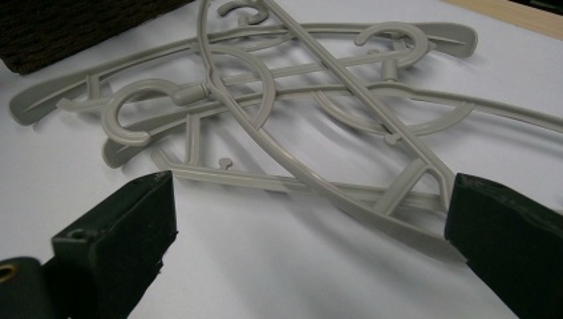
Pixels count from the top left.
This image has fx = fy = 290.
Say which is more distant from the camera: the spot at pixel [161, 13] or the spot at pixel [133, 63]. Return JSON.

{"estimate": "spot at pixel [161, 13]"}

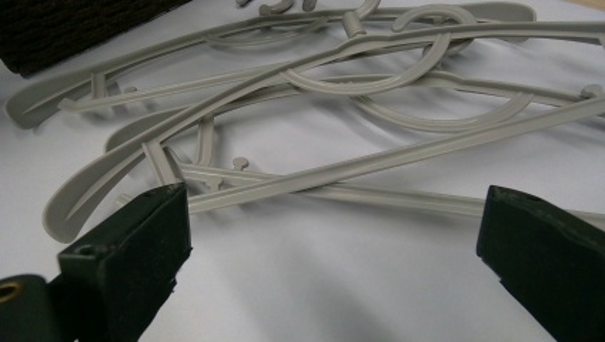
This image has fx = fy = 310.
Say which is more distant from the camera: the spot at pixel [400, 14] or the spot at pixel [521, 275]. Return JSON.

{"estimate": "spot at pixel [400, 14]"}

